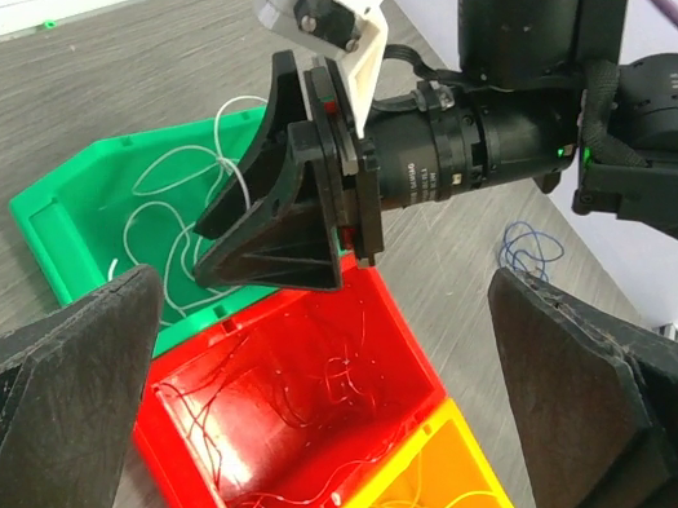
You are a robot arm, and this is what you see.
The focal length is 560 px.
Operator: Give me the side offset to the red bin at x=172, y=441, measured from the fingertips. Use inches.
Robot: left by 3.6
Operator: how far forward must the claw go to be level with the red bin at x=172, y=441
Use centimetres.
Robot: 1.6
